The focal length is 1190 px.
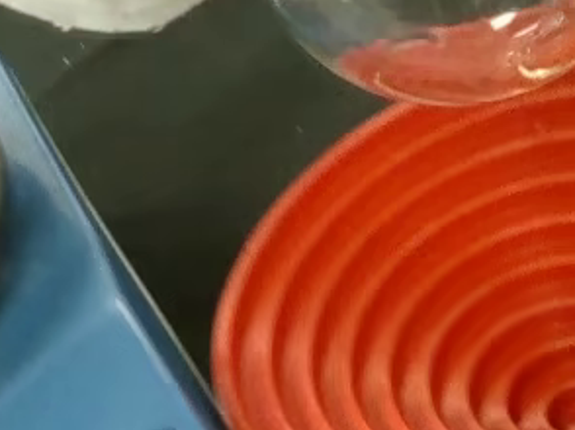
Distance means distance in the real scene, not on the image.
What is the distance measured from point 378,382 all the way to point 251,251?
0.03 metres

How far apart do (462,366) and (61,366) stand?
69 mm

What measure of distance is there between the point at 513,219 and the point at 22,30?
0.965ft

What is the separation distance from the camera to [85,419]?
177 millimetres

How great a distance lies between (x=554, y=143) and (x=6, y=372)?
0.10 metres

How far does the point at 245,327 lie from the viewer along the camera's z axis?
20.0 cm

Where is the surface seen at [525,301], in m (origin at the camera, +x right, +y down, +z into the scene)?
(0.040, 0.015, 0.209)

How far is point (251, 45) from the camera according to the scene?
362 millimetres

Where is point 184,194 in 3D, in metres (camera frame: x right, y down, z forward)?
(-0.028, -0.006, 0.322)

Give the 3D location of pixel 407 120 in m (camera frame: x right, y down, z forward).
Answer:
(0.021, -0.017, 0.213)

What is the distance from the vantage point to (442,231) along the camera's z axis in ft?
0.70

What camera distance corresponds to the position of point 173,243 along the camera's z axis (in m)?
0.31

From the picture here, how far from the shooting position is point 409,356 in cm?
20.6

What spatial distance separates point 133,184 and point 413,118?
142 mm

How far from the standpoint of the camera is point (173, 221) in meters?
0.32

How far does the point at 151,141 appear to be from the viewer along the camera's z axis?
0.35 metres

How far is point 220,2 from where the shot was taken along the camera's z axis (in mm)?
391
